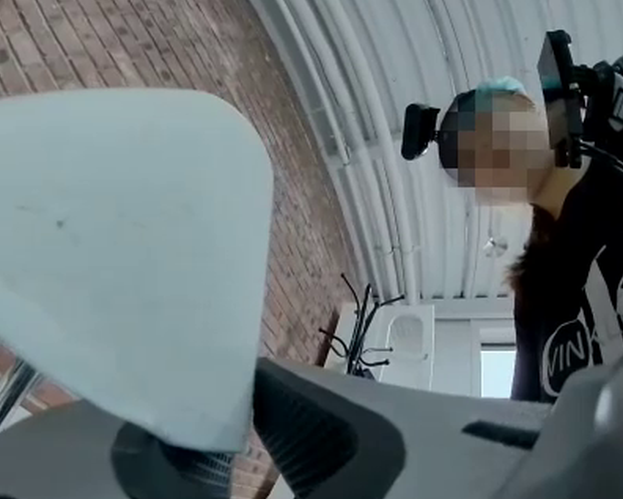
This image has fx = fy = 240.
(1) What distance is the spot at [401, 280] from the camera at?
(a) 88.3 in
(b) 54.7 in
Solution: a
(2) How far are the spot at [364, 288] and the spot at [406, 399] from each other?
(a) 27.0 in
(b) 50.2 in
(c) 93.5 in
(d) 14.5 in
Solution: c
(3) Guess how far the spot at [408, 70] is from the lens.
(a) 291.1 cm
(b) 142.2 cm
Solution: b
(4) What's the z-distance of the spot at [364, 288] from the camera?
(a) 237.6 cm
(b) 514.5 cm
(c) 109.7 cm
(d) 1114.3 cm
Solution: a
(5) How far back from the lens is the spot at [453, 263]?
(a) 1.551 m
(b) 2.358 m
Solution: b
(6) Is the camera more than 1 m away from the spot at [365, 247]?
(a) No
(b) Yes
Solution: b
